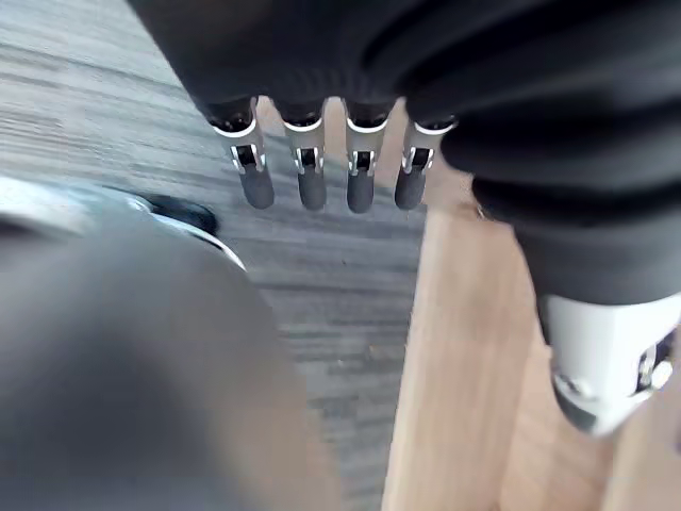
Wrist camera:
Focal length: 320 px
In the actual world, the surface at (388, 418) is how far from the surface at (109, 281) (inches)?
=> 34.3
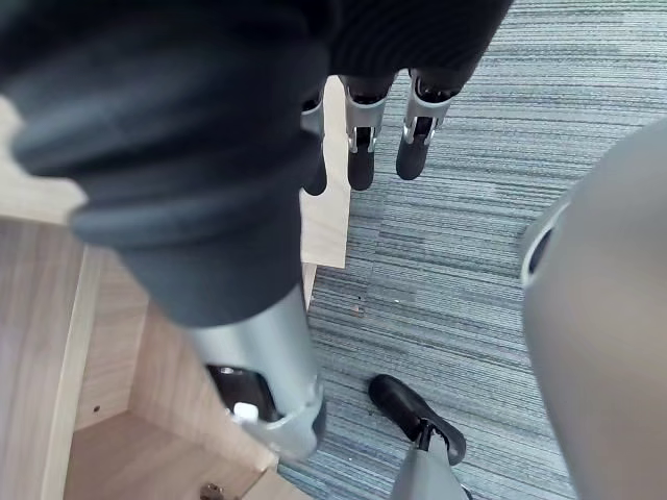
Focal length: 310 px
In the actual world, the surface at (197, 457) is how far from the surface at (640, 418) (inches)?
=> 27.5
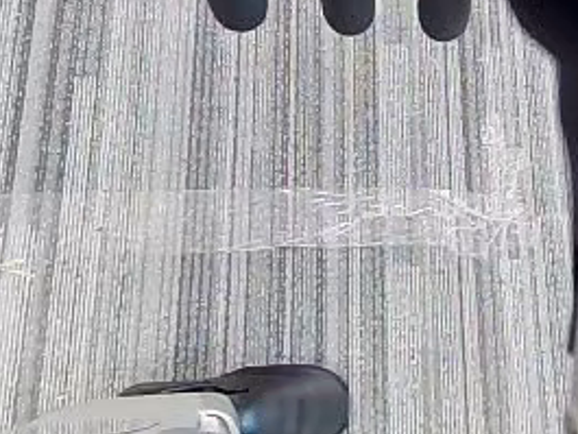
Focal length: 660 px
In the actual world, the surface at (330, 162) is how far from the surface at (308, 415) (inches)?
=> 8.6
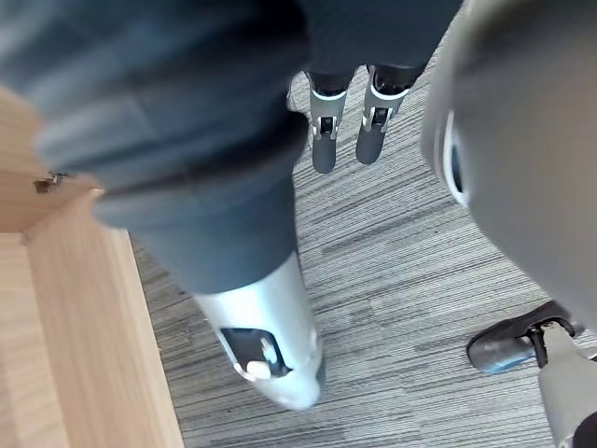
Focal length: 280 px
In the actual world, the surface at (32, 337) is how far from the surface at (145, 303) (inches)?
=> 14.7
